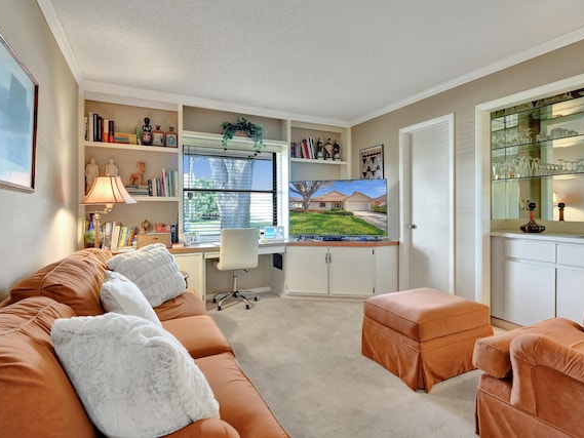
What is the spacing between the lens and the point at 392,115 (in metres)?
4.19

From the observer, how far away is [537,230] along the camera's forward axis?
303 cm

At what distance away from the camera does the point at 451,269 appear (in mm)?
3431

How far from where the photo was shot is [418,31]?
241cm

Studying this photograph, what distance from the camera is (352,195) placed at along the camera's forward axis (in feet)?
14.0

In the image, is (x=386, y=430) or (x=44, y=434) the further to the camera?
(x=386, y=430)

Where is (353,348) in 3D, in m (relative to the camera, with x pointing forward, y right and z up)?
(2.67, 0.51, -1.07)

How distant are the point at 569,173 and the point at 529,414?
2.48 meters

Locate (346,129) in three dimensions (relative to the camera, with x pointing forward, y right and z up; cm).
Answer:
(500, 84, 138)

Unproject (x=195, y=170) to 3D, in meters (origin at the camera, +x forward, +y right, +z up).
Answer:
(4.26, -1.25, 0.63)

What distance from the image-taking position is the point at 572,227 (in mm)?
3101

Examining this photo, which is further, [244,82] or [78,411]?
[244,82]

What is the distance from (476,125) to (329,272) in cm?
232

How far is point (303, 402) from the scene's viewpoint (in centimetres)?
194

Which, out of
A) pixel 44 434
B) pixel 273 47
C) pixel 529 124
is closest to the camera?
pixel 44 434

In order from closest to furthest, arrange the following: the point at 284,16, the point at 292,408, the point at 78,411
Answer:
the point at 78,411 < the point at 292,408 < the point at 284,16

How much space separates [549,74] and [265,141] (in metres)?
3.05

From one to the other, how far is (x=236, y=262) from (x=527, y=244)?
2.89 metres

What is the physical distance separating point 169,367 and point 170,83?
131 inches

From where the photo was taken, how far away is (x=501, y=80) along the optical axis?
293 cm

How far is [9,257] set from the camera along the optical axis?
1.56 metres

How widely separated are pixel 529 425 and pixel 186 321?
5.98 feet
